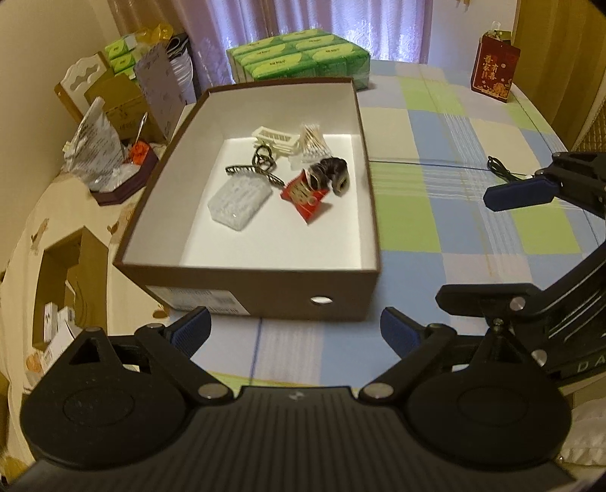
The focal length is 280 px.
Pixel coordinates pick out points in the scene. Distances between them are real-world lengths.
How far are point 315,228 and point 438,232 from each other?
172 millimetres

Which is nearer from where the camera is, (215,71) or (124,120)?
(124,120)

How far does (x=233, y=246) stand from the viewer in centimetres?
37.3

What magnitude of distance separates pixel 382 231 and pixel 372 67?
0.546 meters

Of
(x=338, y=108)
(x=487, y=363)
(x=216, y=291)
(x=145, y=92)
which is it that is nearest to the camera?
(x=487, y=363)

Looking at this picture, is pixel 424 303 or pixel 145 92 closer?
pixel 424 303

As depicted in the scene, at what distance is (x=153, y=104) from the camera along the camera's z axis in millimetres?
962

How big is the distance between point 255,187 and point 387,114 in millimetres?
325

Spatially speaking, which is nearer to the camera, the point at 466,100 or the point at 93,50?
the point at 466,100

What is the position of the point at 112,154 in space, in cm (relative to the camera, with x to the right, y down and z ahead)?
(-71.6, -33.9, 89.1)

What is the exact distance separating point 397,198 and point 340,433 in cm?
38.8

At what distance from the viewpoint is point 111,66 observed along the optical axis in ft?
3.185

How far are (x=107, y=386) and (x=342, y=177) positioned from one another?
374mm

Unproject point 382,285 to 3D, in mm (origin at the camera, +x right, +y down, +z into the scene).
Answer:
(101, 52, 323)

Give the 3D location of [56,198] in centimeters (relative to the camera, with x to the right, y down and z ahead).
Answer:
(-115.6, -21.3, 97.9)

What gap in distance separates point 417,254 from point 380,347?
132 millimetres

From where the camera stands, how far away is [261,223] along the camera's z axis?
388 millimetres

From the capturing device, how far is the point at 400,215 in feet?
1.240

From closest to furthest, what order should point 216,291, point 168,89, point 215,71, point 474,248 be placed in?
point 216,291 → point 474,248 → point 168,89 → point 215,71

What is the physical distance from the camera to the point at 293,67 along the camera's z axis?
47.4 cm

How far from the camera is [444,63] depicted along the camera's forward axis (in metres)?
1.130

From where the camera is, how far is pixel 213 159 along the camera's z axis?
46.7cm

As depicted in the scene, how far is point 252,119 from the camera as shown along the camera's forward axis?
18.23 inches
